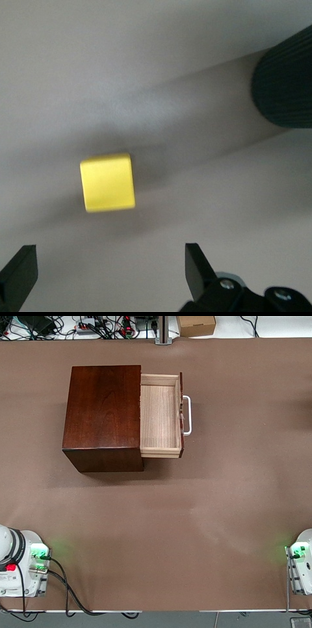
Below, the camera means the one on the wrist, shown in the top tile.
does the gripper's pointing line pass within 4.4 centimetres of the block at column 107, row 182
yes
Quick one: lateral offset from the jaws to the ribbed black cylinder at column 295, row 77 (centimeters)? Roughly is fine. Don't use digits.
right: sixteen centimetres
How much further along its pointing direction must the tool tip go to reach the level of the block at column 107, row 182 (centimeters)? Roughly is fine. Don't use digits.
eight centimetres
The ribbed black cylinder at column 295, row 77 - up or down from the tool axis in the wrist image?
up
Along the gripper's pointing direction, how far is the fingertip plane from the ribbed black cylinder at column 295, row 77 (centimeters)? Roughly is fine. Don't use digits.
six centimetres
